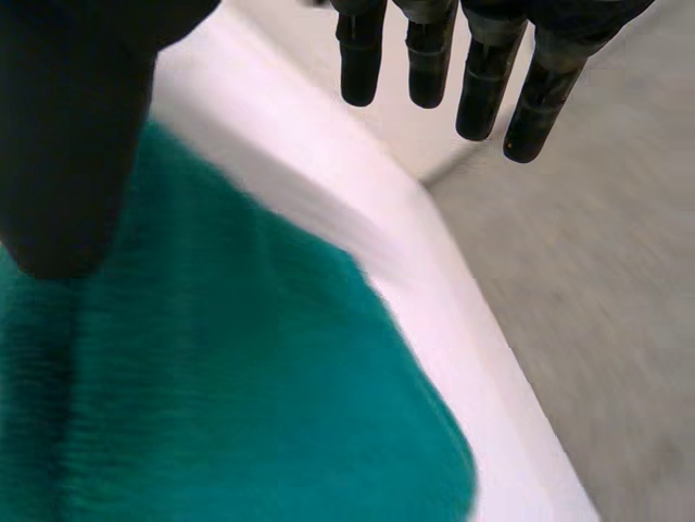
### How far would I have to move to get from the surface at (485,256) to the surface at (374,209) in a straight line in meters? No need to be exact.
0.32

### How far is the surface at (374,209) from where the picture was taken in meters? No need to be exact.
0.53

### In terms of distance from the camera, by what margin does the surface at (412,261) exceed the surface at (395,299) in meters? No need to be exact.
0.11

### Which of the surface at (485,256) and the surface at (618,272) is at the front, depth-wise?
surface at (618,272)

